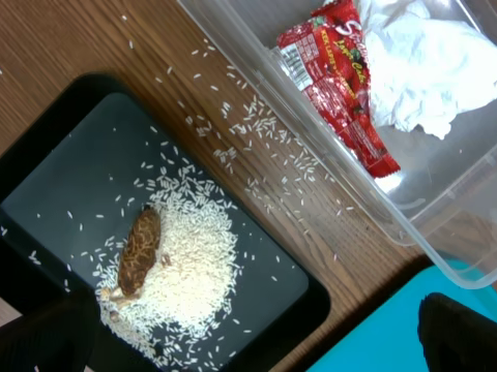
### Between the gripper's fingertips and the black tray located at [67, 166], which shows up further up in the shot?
the black tray located at [67, 166]

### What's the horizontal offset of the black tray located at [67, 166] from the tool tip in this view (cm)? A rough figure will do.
left 16 cm

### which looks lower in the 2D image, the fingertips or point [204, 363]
point [204, 363]

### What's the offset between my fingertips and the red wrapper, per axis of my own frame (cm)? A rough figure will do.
right 5 cm, up 5 cm and forward 19 cm

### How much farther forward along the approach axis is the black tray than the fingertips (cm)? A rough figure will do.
19 cm

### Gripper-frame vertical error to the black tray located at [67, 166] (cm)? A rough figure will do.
down 4 cm

